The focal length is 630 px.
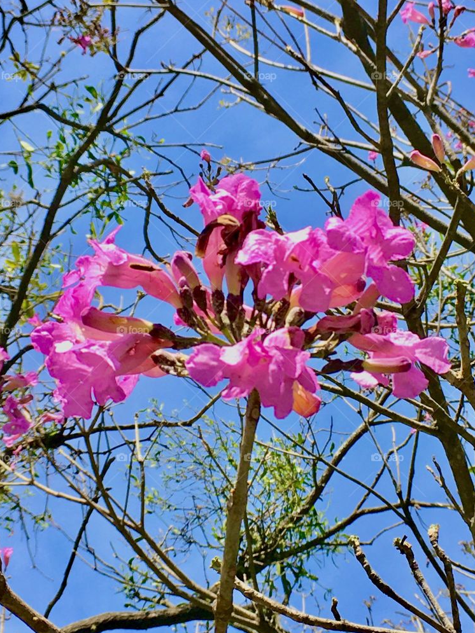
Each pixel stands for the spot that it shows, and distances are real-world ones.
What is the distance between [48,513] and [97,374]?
3324 mm

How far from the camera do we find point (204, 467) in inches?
148

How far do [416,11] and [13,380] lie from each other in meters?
3.28

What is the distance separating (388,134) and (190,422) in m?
1.29

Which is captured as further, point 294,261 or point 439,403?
point 439,403

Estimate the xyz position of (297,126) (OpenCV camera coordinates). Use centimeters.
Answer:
(26, -82, 268)

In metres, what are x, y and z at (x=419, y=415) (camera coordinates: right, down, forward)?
(0.69, 0.37, 2.39)

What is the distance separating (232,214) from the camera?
3.33 feet

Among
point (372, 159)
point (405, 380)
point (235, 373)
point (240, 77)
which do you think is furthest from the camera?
point (372, 159)

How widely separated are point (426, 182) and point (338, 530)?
79.8 inches

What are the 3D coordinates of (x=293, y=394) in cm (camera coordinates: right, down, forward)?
(8, 11, 92)

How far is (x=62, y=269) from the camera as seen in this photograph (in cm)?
423

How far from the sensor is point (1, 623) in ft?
7.55

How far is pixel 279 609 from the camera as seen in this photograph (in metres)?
1.15

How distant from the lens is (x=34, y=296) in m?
4.15

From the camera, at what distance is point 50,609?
3062mm

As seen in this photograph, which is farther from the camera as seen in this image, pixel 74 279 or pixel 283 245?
pixel 74 279

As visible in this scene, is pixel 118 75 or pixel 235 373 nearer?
pixel 235 373

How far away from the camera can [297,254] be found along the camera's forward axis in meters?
0.90

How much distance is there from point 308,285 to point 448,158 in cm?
177

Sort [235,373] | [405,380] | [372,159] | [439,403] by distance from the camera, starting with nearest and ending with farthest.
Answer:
[235,373]
[405,380]
[439,403]
[372,159]

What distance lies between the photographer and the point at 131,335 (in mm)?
973

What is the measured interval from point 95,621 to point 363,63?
11.3 feet
